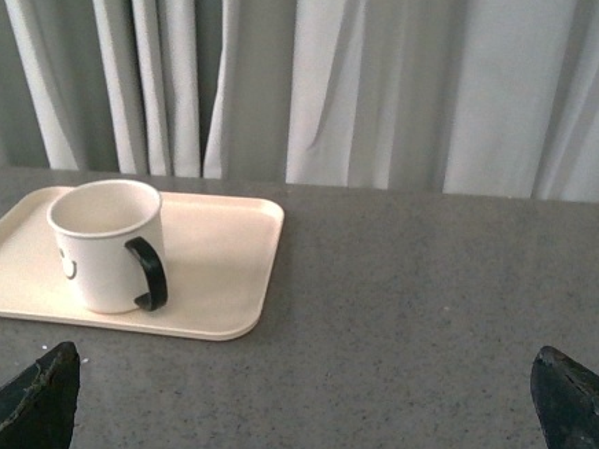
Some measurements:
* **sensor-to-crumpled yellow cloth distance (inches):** not in this picture
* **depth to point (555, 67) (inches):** 21.8
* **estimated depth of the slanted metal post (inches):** not in frame
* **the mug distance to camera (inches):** 16.3
